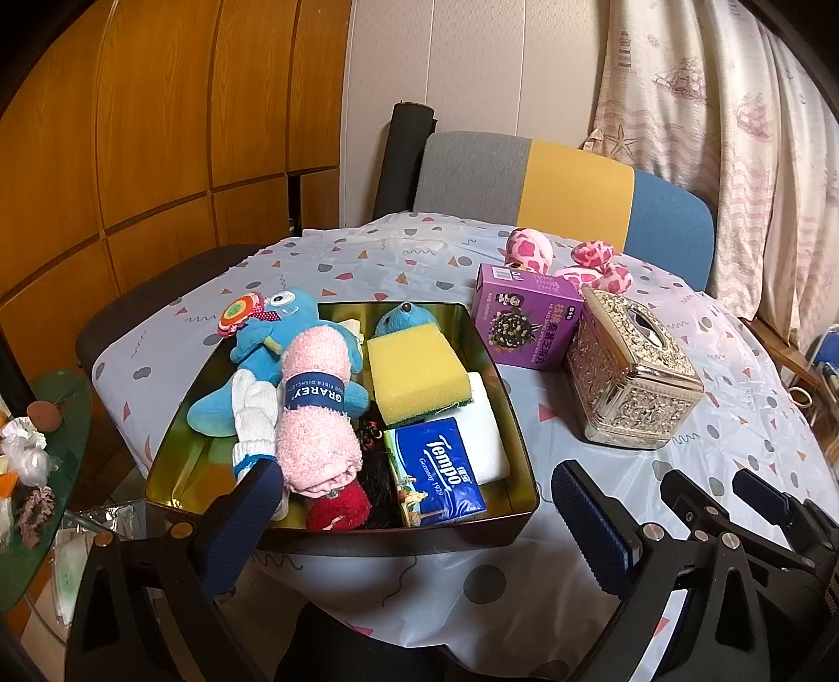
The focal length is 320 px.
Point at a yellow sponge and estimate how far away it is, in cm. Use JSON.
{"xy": [415, 368], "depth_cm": 24.8}
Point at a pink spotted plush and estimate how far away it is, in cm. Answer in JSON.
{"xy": [582, 263], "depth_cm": 42.7}
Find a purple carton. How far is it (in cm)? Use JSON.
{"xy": [525, 320], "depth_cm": 33.8}
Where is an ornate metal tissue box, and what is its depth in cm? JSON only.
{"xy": [635, 373], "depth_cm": 23.1}
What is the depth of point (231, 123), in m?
0.68
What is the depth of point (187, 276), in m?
0.59
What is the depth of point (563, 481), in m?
0.10
